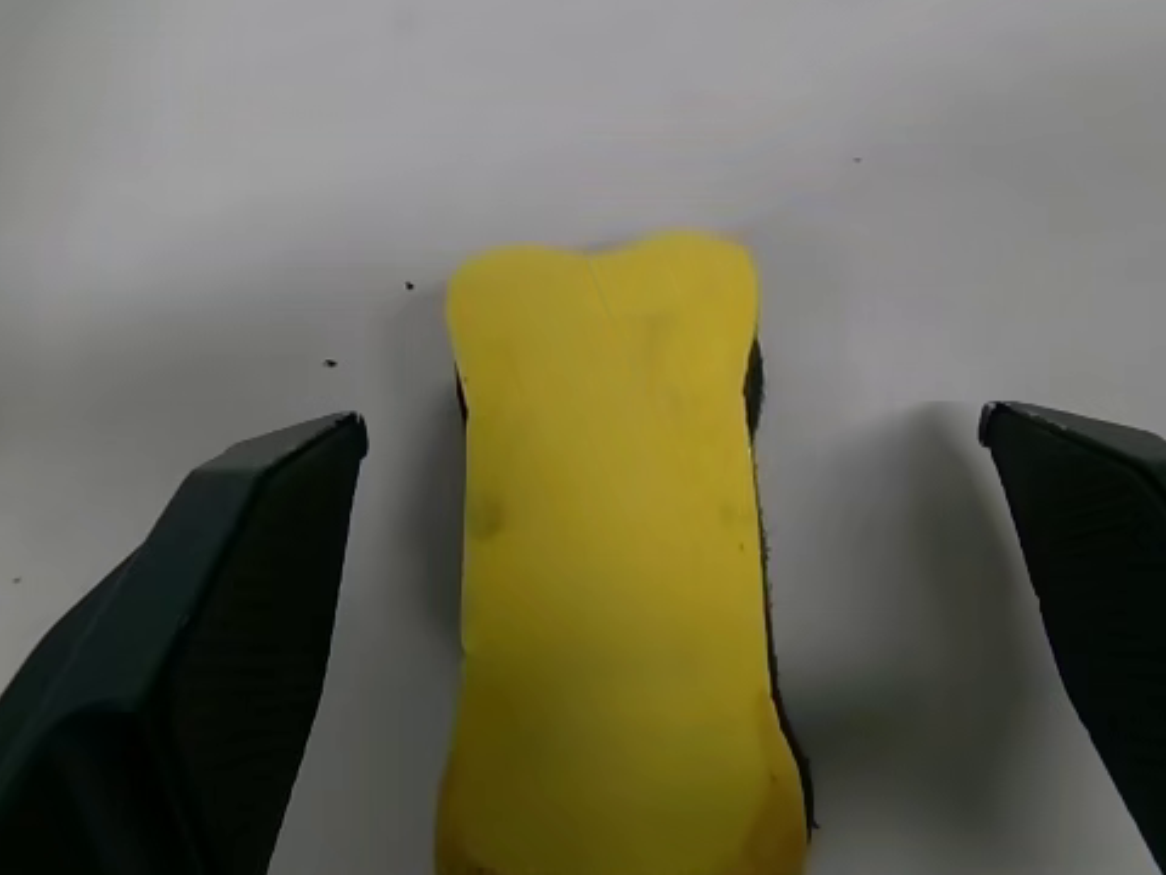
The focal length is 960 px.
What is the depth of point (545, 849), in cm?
7.9
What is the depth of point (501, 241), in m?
0.127
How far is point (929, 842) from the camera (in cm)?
9.2
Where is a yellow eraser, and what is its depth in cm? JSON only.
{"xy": [623, 764], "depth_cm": 8.1}
